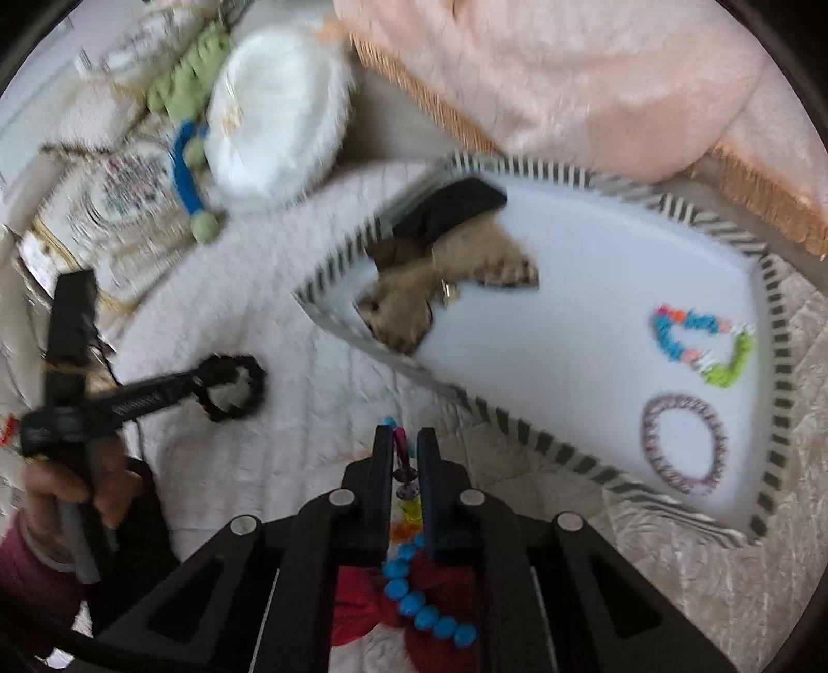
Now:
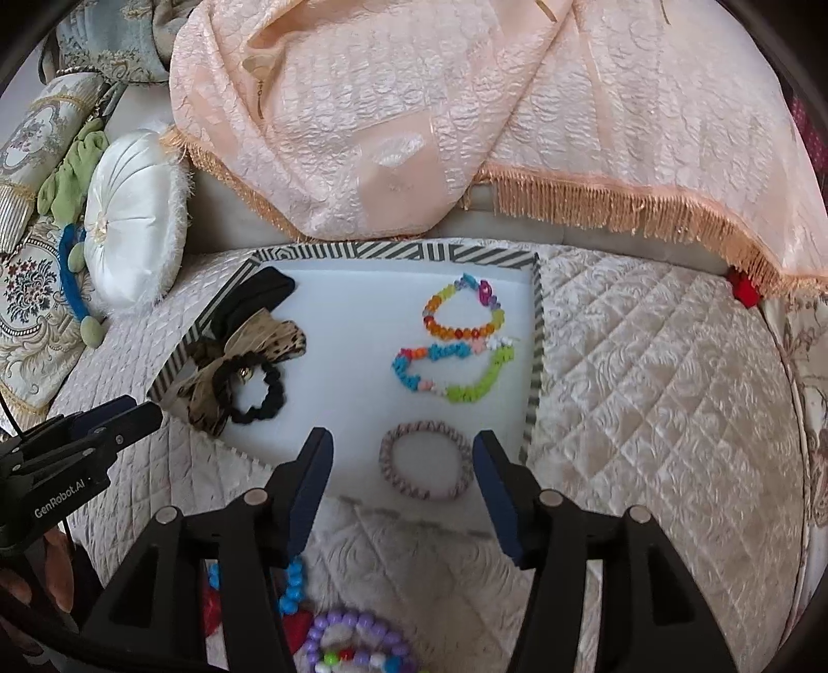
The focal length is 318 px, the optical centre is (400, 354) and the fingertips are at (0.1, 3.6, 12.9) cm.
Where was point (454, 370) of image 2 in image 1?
[711, 347]
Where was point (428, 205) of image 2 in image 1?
[663, 158]
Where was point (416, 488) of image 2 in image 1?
[675, 469]
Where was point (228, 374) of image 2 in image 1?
[426, 290]
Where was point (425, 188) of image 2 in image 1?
[662, 140]
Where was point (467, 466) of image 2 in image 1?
[721, 456]
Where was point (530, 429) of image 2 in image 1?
[783, 434]
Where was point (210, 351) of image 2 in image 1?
[401, 255]
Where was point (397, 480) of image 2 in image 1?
[658, 457]
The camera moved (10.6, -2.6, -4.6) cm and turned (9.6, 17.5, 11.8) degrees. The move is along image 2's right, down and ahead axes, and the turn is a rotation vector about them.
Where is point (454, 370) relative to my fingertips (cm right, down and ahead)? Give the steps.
Same point in image 1: (711, 347)
Lens distortion: too large to triangulate
Depth by eye ~ 23.2 cm
Right of the camera = (x - centre x) * depth / focal length = (454 - 400) * 23.2 / 318 = 3.9 cm
Down from the camera = (y - centre y) * depth / focal length = (370 - 354) * 23.2 / 318 = 1.2 cm
From the fingertips = (right, down, depth) - fingertips = (3.9, 1.2, 23.2) - (0.1, 3.6, 12.9) = (3.8, -2.4, 10.3) cm
Is that point where the fingertips would close? no
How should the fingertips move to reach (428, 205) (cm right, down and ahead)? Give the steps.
Same point in image 1: (663, 158)
Lens distortion: too large to triangulate
Depth by eye ~ 30.8 cm
Right of the camera ~ 3.0 cm
Down from the camera ~ -15.7 cm
From the fingertips = (right, down, depth) - fingertips = (3.0, -15.7, 30.8) - (0.1, 3.6, 12.9) = (2.9, -19.3, 17.9) cm
Is that point where the fingertips would close? no
